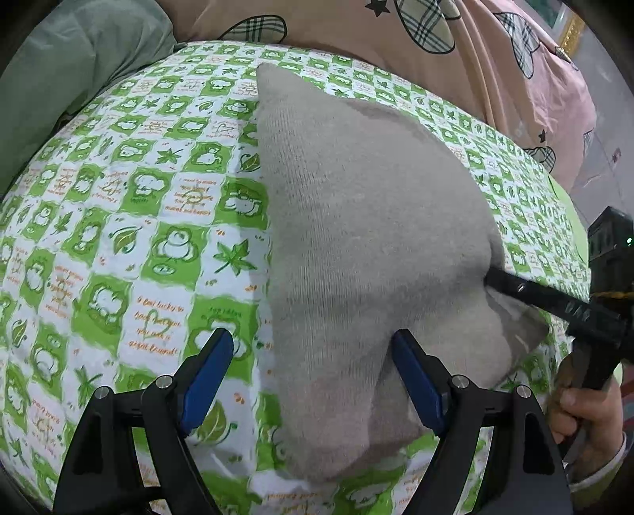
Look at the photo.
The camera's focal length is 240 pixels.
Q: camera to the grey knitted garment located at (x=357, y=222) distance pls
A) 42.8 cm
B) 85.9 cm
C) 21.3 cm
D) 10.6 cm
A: D
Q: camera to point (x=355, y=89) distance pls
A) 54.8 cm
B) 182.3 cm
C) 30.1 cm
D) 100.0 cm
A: C
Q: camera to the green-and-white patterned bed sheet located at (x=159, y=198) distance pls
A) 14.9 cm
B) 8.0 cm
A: A
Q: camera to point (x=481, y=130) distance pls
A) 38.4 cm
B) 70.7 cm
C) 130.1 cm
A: A
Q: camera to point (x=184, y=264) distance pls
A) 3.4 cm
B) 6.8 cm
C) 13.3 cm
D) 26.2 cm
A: C
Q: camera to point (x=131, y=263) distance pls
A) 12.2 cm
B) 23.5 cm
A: A
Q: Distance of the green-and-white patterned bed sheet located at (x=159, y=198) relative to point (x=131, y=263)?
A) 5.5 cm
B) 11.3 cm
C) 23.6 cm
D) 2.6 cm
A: A
